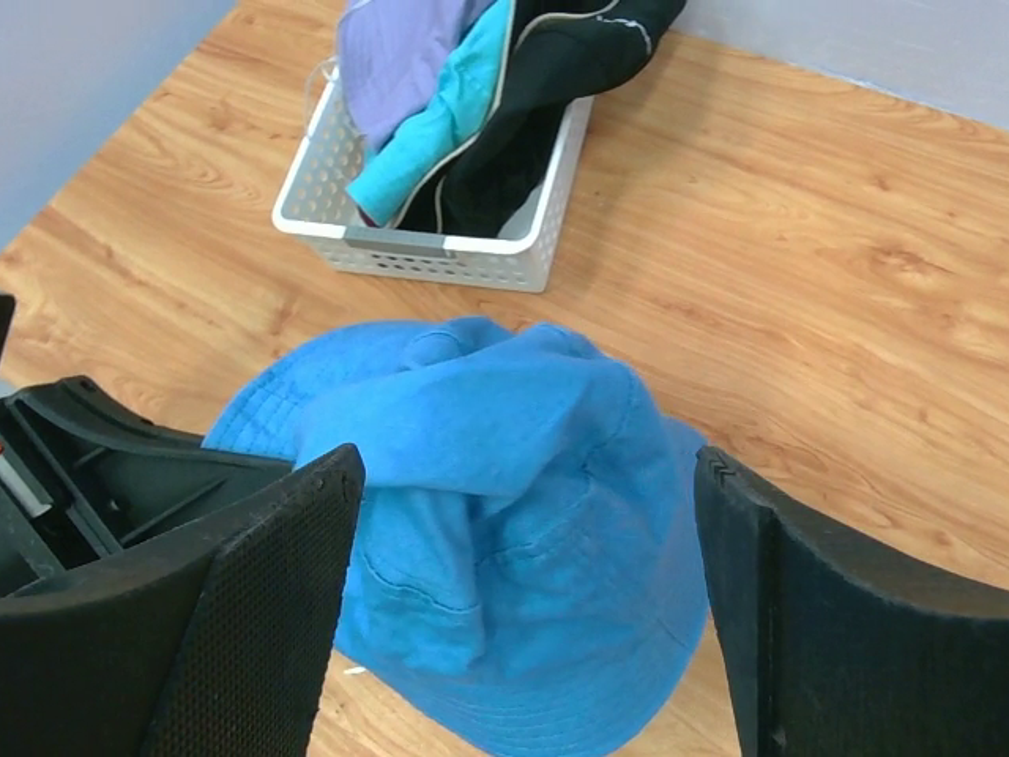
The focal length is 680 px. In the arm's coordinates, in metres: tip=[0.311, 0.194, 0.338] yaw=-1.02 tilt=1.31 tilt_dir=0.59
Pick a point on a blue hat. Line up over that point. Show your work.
Blue hat: at (546, 426)
Where the gripper would land: (616, 617)
Gap right in the picture ~ -0.005 m
Gap up in the picture ~ 0.028 m
Picture right, in the arm's axes = (cos(yaw), sin(yaw)) = (cos(-1.02), sin(-1.02)) = (0.523, -0.852)
Picture up, in the arm's axes = (-sin(yaw), cos(yaw)) = (0.852, 0.523)
Move = gap right * picture right + gap up * picture up = -0.005 * (0.523, -0.852) + 0.028 * (0.852, 0.523) = (0.021, 0.019) m
Target = tip + move = (0.311, 0.194) + (0.021, 0.019) = (0.332, 0.213) m
Distance to move = sqrt(0.021**2 + 0.019**2) = 0.028 m
Lined up before the move (within 0.02 m)? 0.028 >= 0.02, so no
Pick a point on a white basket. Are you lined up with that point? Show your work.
White basket: at (510, 261)
Where the gripper would land: (616, 617)
Gap right in the picture ~ -0.065 m
Gap up in the picture ~ 0.240 m
Picture right, in the arm's axes = (cos(yaw), sin(yaw)) = (cos(-1.02), sin(-1.02)) = (0.523, -0.852)
Picture up, in the arm's axes = (-sin(yaw), cos(yaw)) = (0.852, 0.523)
Move = gap right * picture right + gap up * picture up = -0.065 * (0.523, -0.852) + 0.240 * (0.852, 0.523) = (0.170, 0.181) m
Target = tip + move = (0.311, 0.194) + (0.170, 0.181) = (0.481, 0.375) m
Distance to move = sqrt(0.170**2 + 0.181**2) = 0.248 m
Lined up (within 0.02 m)? 0.248 >= 0.02, so no
